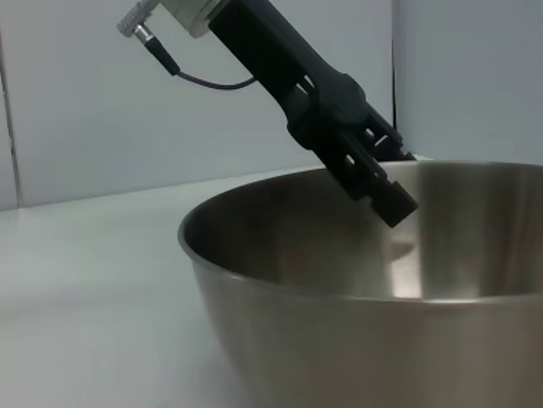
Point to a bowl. column 455, row 352
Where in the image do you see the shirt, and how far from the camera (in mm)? The camera can't see the shirt from here.
